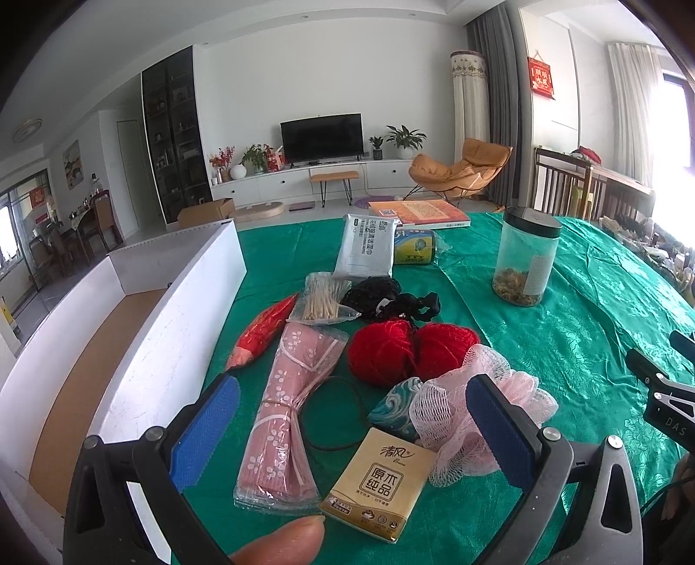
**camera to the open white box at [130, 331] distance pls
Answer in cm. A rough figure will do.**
32

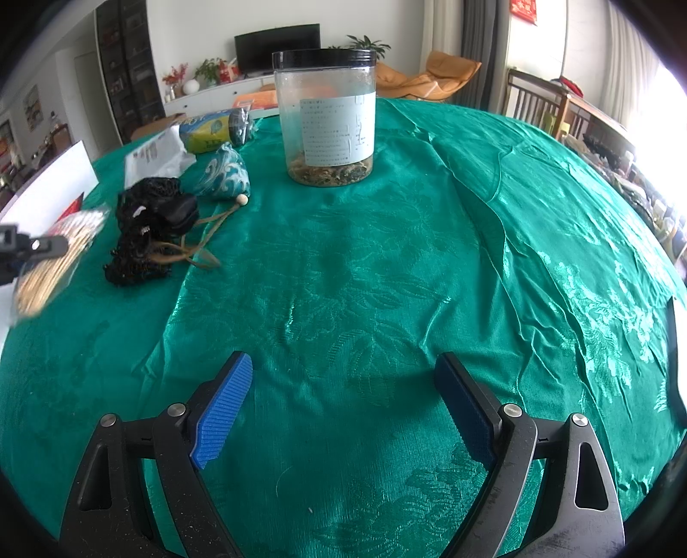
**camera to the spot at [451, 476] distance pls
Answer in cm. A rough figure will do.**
8

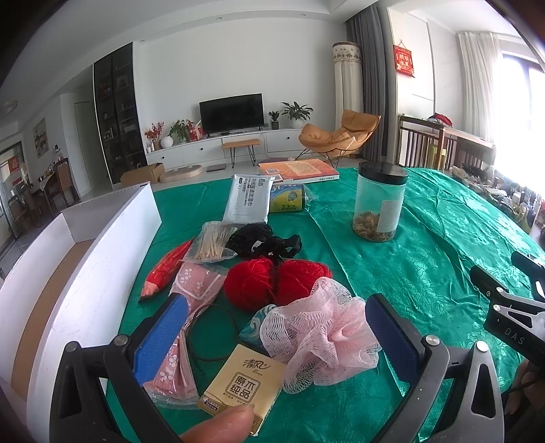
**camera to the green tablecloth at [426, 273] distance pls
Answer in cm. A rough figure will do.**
25

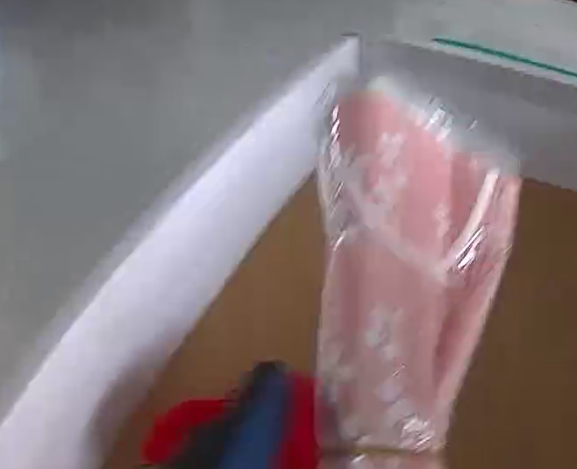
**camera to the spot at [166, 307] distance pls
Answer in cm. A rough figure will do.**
33

